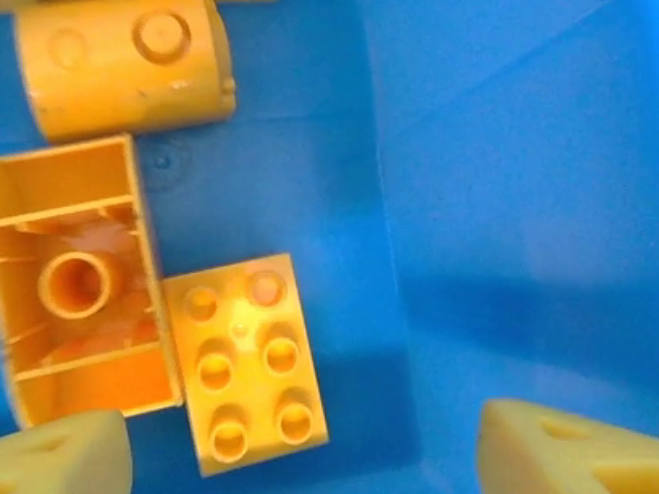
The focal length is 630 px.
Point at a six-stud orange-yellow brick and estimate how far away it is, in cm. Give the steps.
Position in the image: (246, 365)
Edges: (224, 267), (265, 459)
Size in the image = √((265 − 224)² + (459 − 267)²) = 196 px
Real size ≈ 4.7 cm
Depth = focal length × real size ÷ size in the image = 630 × 4.7 ÷ 196 = 15.1 cm
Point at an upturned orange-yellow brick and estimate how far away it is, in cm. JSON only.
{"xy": [76, 284], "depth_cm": 13.1}
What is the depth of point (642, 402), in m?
0.087
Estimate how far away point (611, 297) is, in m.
0.091
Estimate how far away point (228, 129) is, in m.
0.177
